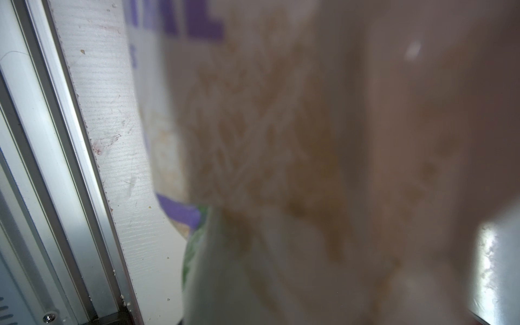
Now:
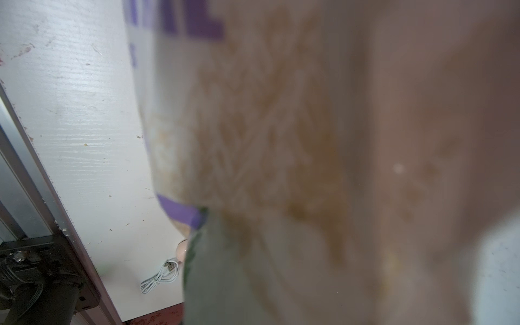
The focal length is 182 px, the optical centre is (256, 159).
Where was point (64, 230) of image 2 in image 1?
[128, 304]
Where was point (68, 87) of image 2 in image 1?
[140, 160]
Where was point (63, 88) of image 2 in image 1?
[136, 161]
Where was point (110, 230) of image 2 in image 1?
[168, 299]
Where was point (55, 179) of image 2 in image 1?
[125, 246]
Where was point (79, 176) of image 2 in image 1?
[143, 239]
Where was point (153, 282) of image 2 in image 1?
out of view
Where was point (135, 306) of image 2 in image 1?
out of view
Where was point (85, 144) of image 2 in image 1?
[149, 206]
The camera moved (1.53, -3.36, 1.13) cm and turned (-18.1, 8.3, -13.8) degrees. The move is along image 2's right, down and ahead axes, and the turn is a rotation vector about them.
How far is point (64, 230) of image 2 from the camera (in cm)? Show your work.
Match in image 1: (128, 304)
Lens distortion: small, but non-square pixels can throw off triangulation
Depth by eye ≈ 22.9 cm
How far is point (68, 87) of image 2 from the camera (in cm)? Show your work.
Match in image 1: (140, 160)
Lens distortion: small
Without the rotation = (140, 160) rotated by (18.1, -8.3, 13.8) degrees = (98, 59)
Disparity in x = 98 − 68 = 30 px
Pixels from centre = 98 − 256 = -158 px
Depth = (focal length × move right − pixels from centre × move ahead) ÷ disparity = (182 × 1.53 − (-158) × 1.13) ÷ 30 = (278.46 − (-178.54)) ÷ 30 = 457 ÷ 30 = 15.2 cm
